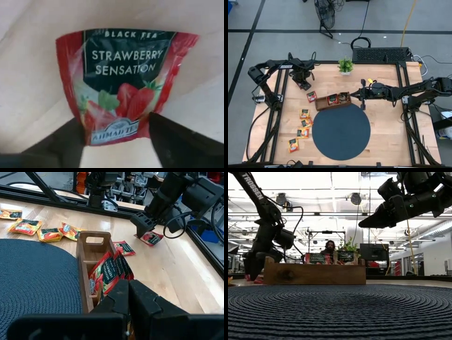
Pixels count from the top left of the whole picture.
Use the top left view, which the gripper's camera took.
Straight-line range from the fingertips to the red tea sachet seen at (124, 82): 46 mm.
